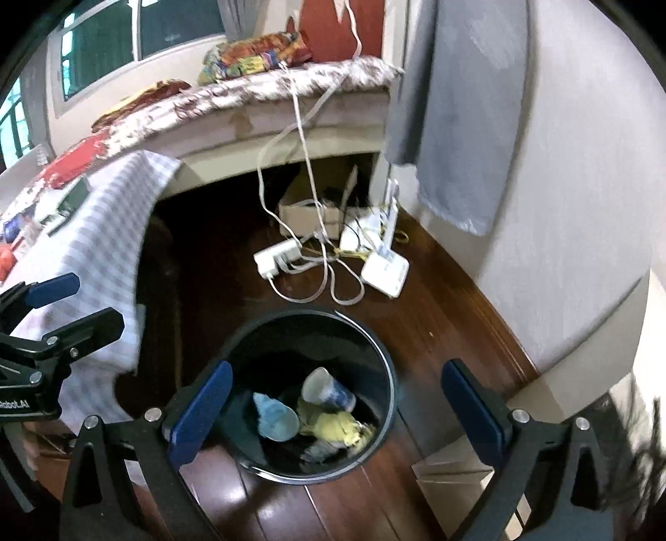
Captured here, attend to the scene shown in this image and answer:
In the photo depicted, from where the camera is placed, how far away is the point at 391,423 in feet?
0.85

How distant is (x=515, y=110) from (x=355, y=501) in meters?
0.72

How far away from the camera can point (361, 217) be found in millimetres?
859

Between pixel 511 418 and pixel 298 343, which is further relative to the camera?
pixel 298 343

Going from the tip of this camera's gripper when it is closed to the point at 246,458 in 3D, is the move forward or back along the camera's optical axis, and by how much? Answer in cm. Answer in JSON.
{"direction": "forward", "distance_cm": 9.9}

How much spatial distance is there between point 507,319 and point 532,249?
201 millimetres

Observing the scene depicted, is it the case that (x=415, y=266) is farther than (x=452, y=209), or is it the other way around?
(x=415, y=266)

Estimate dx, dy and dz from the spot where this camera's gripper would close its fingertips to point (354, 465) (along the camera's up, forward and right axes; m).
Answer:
(-0.157, 0.098, 0.019)

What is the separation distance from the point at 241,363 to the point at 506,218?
0.59 m

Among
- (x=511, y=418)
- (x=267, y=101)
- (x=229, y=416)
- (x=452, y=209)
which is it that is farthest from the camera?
(x=267, y=101)

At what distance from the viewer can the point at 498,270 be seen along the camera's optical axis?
0.53 metres

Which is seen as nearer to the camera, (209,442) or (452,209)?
(452,209)

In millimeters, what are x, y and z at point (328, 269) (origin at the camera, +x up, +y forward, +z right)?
(51, 743, -21)

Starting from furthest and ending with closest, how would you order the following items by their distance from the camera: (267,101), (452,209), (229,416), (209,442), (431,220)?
1. (431,220)
2. (267,101)
3. (209,442)
4. (452,209)
5. (229,416)

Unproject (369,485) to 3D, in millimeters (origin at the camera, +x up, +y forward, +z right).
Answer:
(-393, 389, 67)

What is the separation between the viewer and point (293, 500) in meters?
0.36

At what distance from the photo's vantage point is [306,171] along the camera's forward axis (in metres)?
0.91

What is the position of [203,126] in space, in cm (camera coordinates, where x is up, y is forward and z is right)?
(38.6, 46.8, -31.9)

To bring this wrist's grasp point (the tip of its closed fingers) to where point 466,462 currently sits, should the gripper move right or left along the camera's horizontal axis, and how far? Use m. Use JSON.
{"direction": "right", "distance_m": 0.156}

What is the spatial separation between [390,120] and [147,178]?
0.69m

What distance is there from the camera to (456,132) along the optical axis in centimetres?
30.8

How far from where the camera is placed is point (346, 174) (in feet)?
2.97

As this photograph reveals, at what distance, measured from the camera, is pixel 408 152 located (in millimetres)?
490

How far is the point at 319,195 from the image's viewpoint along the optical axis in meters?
0.92

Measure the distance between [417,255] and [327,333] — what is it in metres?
0.51

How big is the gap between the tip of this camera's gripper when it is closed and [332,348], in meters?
0.30

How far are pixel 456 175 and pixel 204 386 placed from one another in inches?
16.46
